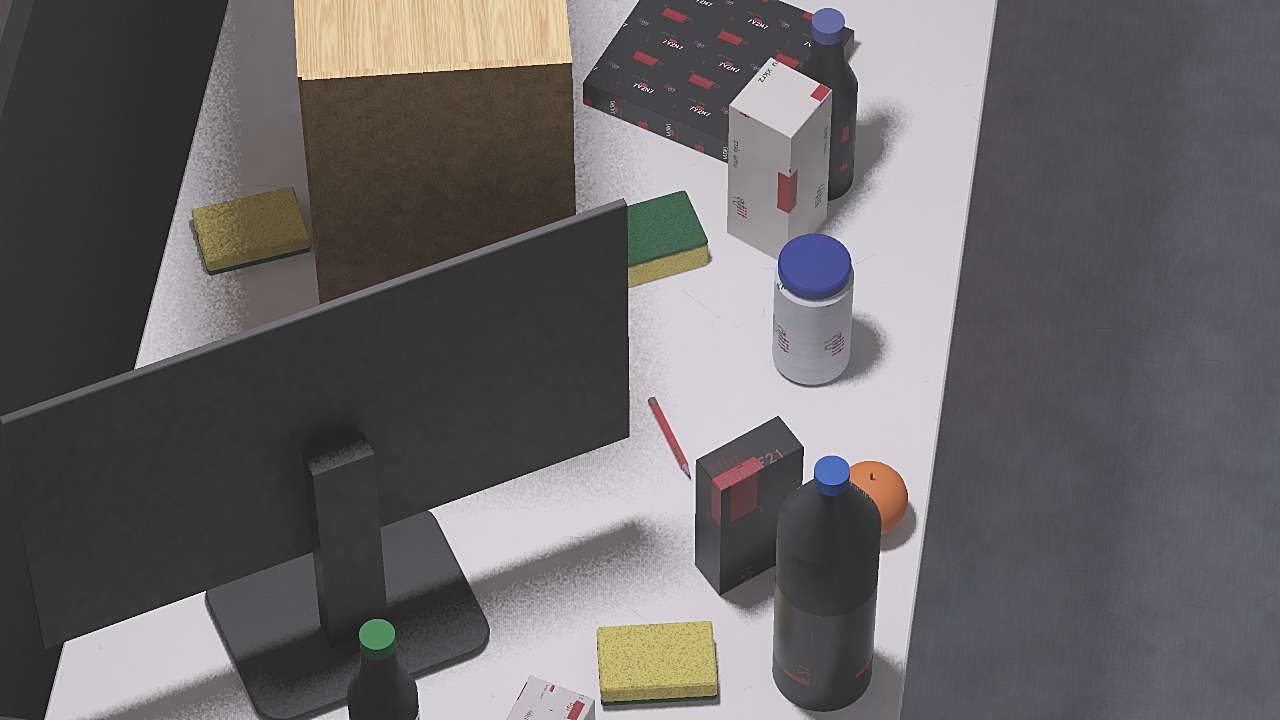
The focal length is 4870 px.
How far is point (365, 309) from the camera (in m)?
3.96
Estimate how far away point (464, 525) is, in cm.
437.6
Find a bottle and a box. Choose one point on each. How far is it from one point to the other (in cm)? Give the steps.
Bottle: pixel (826, 590), depth ≈ 410.2 cm
Box: pixel (778, 158), depth ≈ 442.4 cm
Gap in the image plane ≈ 37.9 cm
Depth gap = 442.4 − 410.2 = 32.2 cm
Total distance = √(gap in the image plane² + depth gap²) = √(37.9² + 32.2²) = 49.7 cm
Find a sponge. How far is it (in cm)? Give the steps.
Position in the image: (656, 663)
Opposite edges: (598, 666), (715, 660)
Span in pixels = √((715 − 598)² + (666 − 660)²) = 117 px
Real span ≈ 10.2 cm
Distance = focal length × real span ÷ span in pixels = 4870 × 10.2 ÷ 117 = 424.6 cm
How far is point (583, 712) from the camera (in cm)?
419.9
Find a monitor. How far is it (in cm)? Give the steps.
Position in the image: (327, 460)
Opposite edges: (35, 608), (628, 401)
Span in pixels = √((628 − 35)² + (608 − 401)²) = 628 px
Real span ≈ 54.4 cm
Distance = focal length × real span ÷ span in pixels = 4870 × 54.4 ÷ 628 = 421.9 cm
